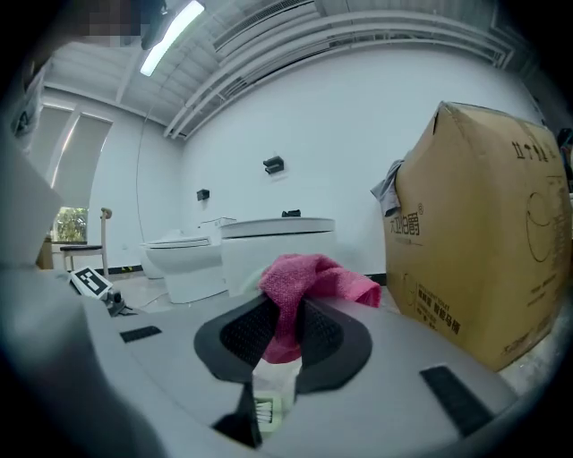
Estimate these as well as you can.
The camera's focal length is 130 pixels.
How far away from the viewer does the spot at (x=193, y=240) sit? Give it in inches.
About 31.6 in
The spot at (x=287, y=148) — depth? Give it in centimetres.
About 112.7 cm
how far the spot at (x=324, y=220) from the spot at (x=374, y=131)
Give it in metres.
About 0.914 m
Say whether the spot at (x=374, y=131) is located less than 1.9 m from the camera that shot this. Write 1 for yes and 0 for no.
1
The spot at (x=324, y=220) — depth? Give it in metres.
About 0.547 m
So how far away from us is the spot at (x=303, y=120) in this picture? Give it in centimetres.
About 106.2 cm
